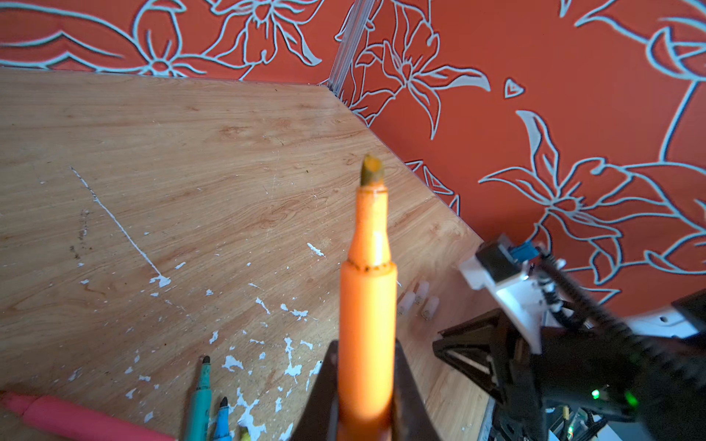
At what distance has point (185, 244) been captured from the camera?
28.7 centimetres

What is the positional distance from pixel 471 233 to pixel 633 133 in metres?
0.325

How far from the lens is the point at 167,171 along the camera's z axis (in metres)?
0.335

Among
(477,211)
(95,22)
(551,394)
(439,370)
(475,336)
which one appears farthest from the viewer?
(477,211)

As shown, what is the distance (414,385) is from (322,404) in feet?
0.091

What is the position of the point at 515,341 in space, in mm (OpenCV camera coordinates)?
(144, 113, 229)

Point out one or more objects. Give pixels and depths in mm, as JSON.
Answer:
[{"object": "orange pen", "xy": [368, 298], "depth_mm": 64}]

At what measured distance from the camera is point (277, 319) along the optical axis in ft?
0.916

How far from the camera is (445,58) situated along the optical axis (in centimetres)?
59.9

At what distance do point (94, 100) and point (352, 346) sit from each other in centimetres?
50.7

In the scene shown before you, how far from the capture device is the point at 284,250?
1.106 ft

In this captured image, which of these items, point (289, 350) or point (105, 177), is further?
point (105, 177)

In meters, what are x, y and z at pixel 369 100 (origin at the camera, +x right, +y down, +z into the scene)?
(0.031, -0.319, 0.759)

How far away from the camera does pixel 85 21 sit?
1.210 feet

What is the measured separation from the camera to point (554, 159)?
0.528m

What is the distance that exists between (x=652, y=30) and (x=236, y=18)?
29.24 inches

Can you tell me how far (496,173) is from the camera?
1.982 feet

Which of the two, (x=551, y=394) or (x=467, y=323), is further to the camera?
(x=467, y=323)
